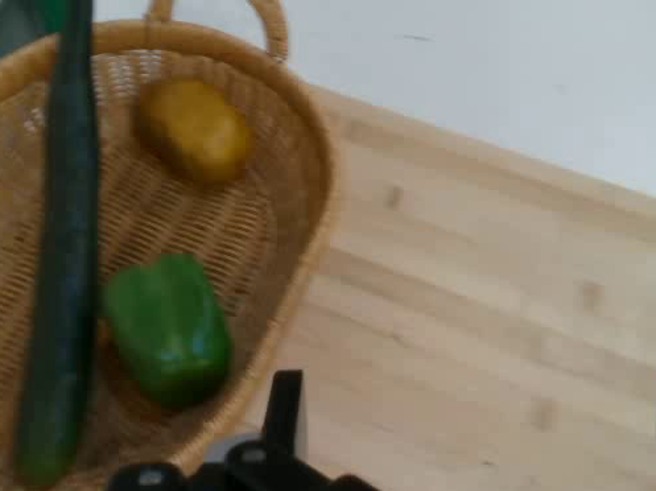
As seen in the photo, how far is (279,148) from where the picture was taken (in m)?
0.573

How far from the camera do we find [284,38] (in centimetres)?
54.7

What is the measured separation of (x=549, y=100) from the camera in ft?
2.166

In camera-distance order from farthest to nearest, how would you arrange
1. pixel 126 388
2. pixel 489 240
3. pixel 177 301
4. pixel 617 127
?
pixel 617 127, pixel 489 240, pixel 126 388, pixel 177 301

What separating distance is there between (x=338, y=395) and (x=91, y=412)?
0.154 meters

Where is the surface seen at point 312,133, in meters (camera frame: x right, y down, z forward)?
(-0.011, -0.076, 0.540)

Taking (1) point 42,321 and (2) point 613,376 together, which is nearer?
(1) point 42,321

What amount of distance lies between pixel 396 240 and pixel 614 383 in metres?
0.175

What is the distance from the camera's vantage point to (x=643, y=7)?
0.725 m

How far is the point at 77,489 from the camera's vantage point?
17.81 inches

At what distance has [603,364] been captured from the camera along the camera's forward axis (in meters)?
0.531

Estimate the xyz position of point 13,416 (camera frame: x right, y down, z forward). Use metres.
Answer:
(-0.190, 0.104, 0.486)

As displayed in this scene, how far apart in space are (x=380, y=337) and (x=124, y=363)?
0.169 m

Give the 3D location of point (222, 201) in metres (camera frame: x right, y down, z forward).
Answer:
(-0.076, -0.032, 0.571)

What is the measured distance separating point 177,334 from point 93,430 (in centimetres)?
9.4

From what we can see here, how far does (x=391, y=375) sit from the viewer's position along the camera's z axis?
1.714ft

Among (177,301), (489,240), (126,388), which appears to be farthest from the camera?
(489,240)

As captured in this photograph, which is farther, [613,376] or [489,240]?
[489,240]

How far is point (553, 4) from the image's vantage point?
0.725 metres

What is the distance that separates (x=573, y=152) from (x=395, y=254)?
17.4 centimetres

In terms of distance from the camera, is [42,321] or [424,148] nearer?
[42,321]

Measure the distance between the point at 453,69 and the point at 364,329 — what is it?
26.1 cm

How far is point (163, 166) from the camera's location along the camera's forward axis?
22.97 inches
